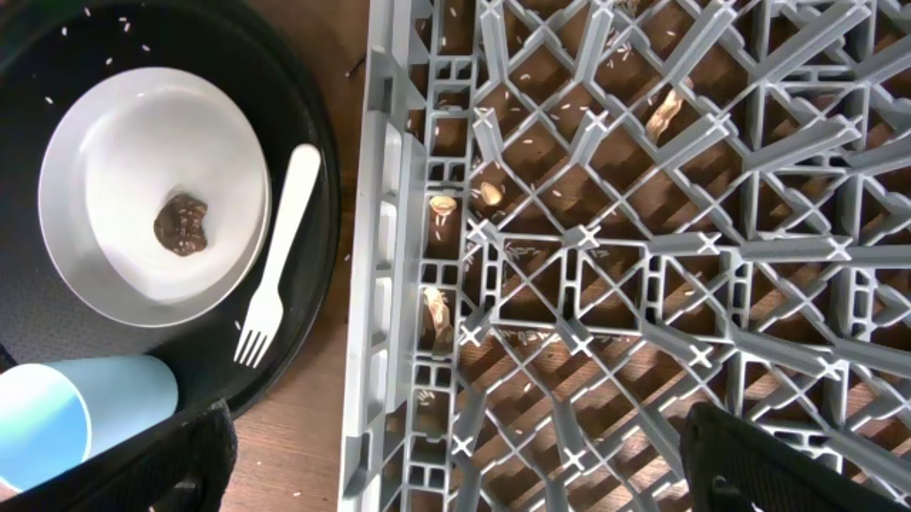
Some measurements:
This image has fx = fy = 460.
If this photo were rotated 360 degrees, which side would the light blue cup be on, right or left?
left
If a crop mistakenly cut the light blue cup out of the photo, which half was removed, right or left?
left
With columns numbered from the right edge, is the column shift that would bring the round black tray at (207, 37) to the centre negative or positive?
negative
